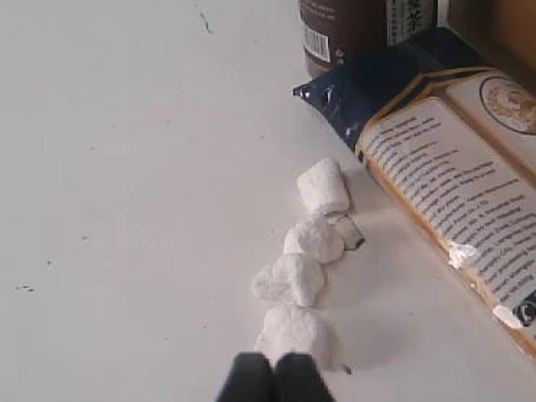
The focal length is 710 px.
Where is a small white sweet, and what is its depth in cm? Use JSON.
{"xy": [292, 279], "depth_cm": 28.7}
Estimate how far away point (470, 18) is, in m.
0.41
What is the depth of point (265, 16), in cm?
46.0
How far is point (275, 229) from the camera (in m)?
0.33
